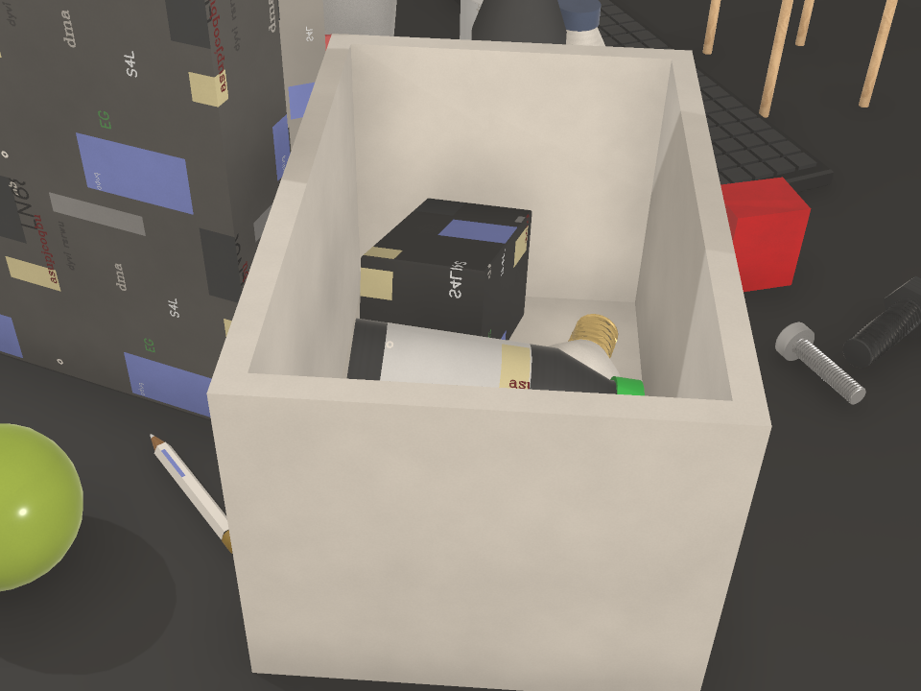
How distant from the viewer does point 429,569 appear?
46.1cm

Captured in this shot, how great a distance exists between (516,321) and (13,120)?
292 millimetres

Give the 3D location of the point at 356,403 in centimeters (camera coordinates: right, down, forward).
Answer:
(-3.7, 2.1, 40.5)

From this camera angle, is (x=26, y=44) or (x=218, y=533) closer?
(x=26, y=44)

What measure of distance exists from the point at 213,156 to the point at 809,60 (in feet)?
2.18

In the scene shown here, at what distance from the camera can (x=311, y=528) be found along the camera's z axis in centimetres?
45.0

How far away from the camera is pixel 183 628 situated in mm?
533

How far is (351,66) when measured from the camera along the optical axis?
2.085 ft

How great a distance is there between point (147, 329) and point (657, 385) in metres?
0.28

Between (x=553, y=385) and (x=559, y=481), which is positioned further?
(x=553, y=385)

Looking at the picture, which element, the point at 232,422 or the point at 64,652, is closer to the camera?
the point at 232,422

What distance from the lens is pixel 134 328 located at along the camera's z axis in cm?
61.7

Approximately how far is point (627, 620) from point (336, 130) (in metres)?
0.29

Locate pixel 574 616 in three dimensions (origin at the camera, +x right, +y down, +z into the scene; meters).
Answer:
(0.047, 0.113, 0.475)

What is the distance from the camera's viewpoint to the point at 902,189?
84.6 centimetres

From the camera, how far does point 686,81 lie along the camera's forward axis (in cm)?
60.2

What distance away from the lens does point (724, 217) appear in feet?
1.65
